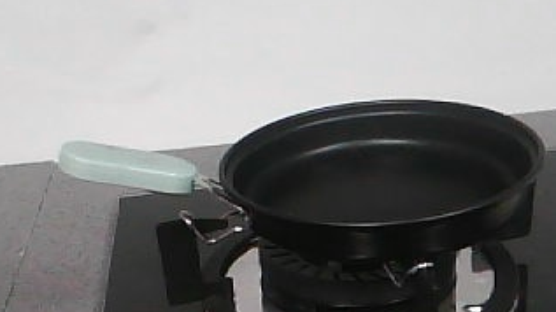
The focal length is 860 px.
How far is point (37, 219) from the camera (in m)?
0.630
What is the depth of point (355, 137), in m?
0.521
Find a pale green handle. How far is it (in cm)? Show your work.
Location: (99, 163)
Edges: (58, 156), (197, 178)
Span in pixels = √((197 − 58)² + (178 − 156)²) = 141 px
True span ≈ 6.5 cm
Depth = focal length × true span / span in pixels = 860 × 6.5 / 141 = 39.6 cm
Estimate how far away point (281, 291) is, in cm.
46.3
